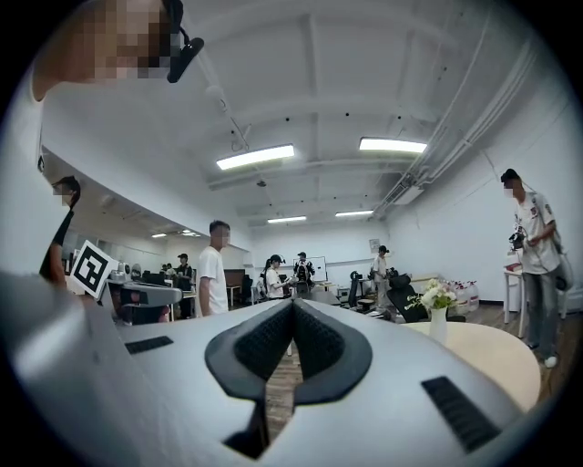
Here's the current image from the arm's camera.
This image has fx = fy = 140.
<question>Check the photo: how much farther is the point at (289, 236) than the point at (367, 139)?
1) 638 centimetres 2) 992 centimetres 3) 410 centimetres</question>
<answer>3</answer>
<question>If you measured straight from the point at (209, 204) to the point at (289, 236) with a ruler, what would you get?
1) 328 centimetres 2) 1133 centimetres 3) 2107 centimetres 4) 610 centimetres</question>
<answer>1</answer>
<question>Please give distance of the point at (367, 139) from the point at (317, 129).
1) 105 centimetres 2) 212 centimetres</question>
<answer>1</answer>
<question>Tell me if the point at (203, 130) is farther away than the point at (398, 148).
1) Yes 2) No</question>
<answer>1</answer>
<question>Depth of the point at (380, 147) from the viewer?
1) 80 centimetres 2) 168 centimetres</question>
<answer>2</answer>
